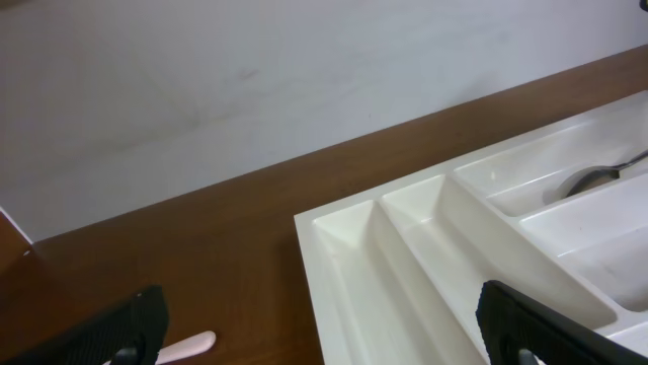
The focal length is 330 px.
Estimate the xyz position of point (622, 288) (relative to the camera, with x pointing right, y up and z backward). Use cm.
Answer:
(22.6, -8.0, -24.8)

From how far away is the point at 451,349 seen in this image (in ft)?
0.810

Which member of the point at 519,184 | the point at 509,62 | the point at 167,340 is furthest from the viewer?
the point at 509,62

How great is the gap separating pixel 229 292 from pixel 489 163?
0.320 m

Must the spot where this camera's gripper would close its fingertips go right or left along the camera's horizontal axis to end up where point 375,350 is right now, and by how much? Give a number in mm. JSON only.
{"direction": "right", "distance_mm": 41}

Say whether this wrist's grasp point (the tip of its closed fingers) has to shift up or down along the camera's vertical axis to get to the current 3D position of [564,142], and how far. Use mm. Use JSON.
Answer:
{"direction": "up", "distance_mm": 80}

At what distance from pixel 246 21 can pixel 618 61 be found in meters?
0.656

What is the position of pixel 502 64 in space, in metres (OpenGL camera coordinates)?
(0.323, 0.217, -0.595)

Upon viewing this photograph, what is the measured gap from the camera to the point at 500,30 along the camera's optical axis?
0.570m

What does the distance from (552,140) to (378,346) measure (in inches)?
11.51

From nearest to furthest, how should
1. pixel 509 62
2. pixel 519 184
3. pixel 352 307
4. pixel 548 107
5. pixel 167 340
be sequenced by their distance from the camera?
1. pixel 352 307
2. pixel 167 340
3. pixel 519 184
4. pixel 548 107
5. pixel 509 62

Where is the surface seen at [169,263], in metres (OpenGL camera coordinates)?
(-0.210, -0.107, -0.440)

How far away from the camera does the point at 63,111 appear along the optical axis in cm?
52.8

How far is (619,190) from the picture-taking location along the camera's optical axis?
0.276 metres

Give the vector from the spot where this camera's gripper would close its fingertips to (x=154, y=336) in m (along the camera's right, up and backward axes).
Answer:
(-0.045, -0.008, 0.007)

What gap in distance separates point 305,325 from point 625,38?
763 millimetres

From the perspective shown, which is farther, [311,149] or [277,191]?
[311,149]

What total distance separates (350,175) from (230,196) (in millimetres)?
212

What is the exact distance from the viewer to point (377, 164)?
511mm

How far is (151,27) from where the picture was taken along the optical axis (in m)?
0.497

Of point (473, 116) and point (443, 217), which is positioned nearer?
point (443, 217)

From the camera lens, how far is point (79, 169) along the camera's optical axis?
1.874 ft

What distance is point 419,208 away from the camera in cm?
37.1

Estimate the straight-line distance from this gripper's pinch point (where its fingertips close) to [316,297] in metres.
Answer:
0.171

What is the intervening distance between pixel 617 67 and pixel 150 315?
0.770 metres

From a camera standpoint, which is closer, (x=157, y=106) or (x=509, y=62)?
(x=157, y=106)

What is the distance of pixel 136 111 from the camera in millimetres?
544
